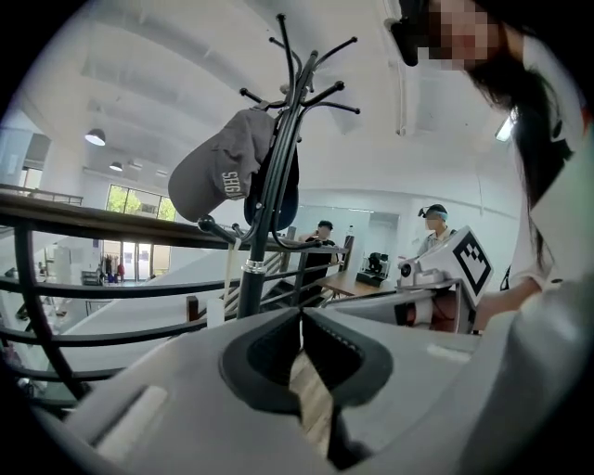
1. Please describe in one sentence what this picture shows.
A fisheye view over a gripper's dark jaws shows a bright indoor space with a black coat rack holding caps, a railing, and several people, one of whom is close by on the right.
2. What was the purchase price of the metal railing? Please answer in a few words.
Cannot be determined from the photo.
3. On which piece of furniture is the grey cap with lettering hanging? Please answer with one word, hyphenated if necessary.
Coat-rack
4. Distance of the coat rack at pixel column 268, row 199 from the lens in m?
0.269 m
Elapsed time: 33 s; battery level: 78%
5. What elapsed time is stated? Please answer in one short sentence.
The stated elapsed time is 33 s.
